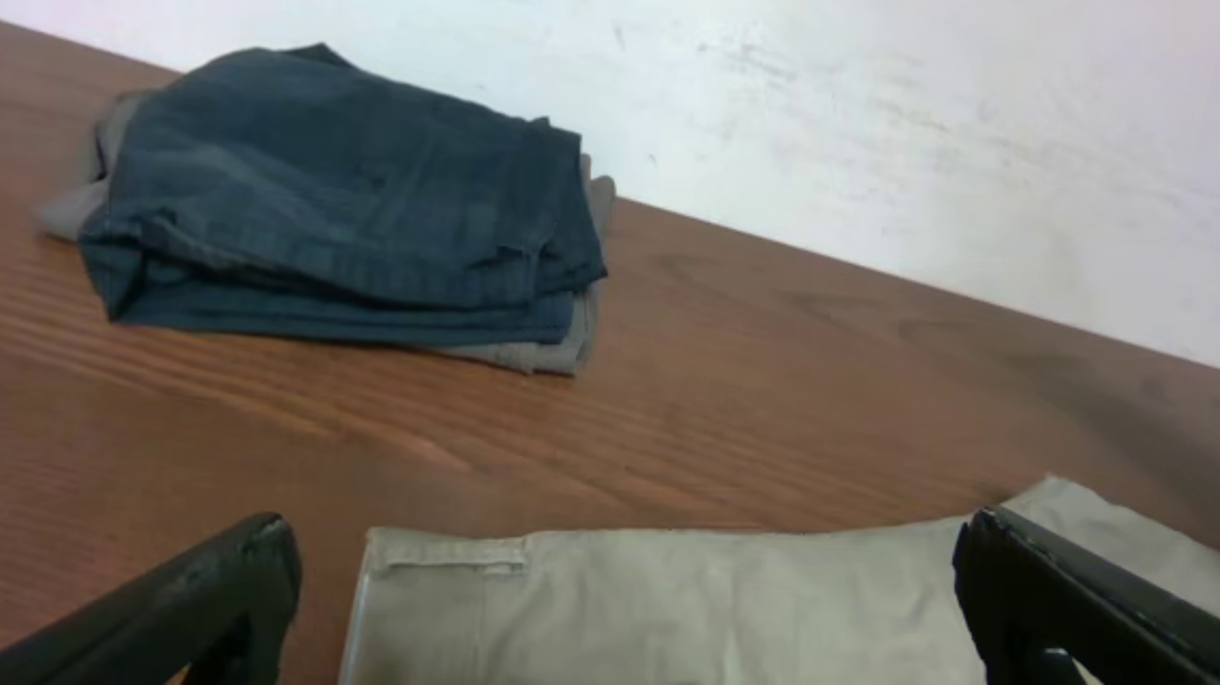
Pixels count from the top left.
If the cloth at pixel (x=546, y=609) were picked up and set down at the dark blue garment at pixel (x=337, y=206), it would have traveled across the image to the left.
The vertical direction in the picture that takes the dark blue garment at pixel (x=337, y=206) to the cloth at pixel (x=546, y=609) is down.
